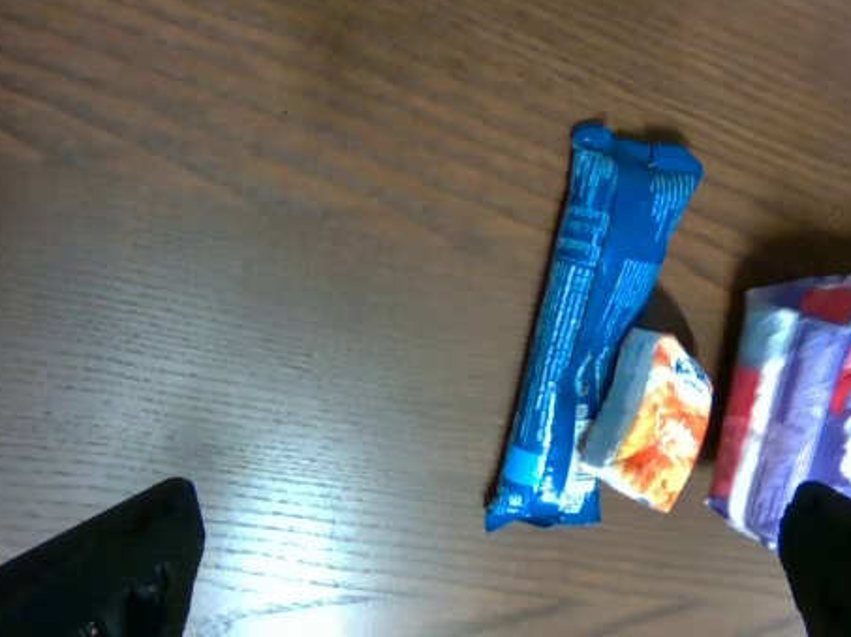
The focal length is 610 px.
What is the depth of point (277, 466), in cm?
27.9
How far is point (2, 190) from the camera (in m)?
0.225
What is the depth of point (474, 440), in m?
0.304
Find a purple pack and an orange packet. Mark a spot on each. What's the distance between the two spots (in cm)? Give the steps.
Purple pack: pixel (823, 423), depth: about 28.4 cm
Orange packet: pixel (652, 421), depth: about 27.4 cm
Gap across the image: about 8.3 cm
Depth gap = 28.4 - 27.4 = 1.0 cm
Total distance = sqrt(gap across the image^2 + depth gap^2) = sqrt(8.3^2 + 1.0^2) = 8.4 cm
